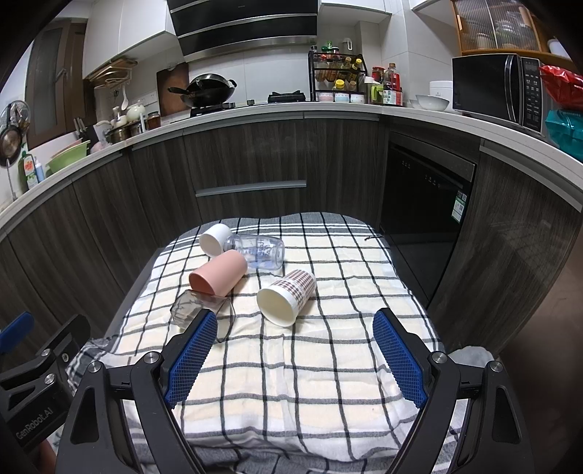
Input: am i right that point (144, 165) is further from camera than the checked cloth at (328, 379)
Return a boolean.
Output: True
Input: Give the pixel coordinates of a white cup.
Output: (215, 239)
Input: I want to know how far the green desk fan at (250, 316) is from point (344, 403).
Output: This image doesn't seem to have a green desk fan in it.
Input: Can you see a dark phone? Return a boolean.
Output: False
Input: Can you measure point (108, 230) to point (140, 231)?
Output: They're about 0.284 meters apart.
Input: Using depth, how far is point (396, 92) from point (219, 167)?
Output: approx 0.967 meters
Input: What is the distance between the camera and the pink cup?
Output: The depth is 0.382 meters.
